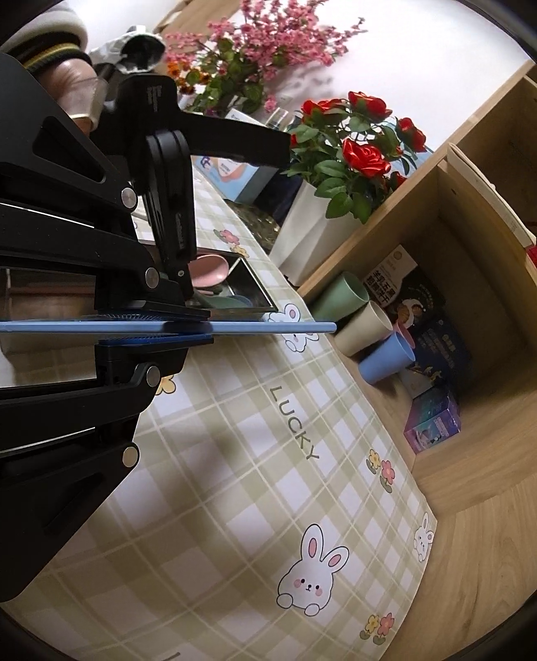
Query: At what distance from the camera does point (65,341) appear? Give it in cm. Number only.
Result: 15.1
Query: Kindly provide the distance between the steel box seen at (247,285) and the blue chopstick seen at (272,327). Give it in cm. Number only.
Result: 18.3
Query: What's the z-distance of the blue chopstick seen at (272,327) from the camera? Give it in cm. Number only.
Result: 14.4
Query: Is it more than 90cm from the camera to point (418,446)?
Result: No
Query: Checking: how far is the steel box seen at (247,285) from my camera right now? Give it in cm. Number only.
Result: 31.8
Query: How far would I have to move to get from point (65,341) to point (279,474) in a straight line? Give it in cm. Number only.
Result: 21.4
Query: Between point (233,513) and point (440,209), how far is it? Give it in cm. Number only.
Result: 66.5
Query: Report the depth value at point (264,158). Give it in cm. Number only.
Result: 14.1
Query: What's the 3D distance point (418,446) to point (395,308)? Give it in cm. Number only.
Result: 31.7
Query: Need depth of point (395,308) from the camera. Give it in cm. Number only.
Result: 53.7
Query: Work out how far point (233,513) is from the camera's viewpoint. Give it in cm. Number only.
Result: 15.7
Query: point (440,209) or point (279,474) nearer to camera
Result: point (279,474)
